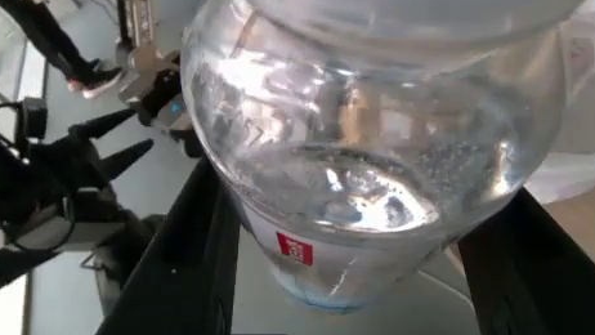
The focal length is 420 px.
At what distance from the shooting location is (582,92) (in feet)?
1.88

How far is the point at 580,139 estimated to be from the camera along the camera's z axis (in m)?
0.54

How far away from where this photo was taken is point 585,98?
22.29 inches

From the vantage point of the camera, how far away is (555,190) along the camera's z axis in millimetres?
427

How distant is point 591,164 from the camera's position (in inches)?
17.00

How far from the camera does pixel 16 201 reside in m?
0.49

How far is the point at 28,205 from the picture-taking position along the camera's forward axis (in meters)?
0.50
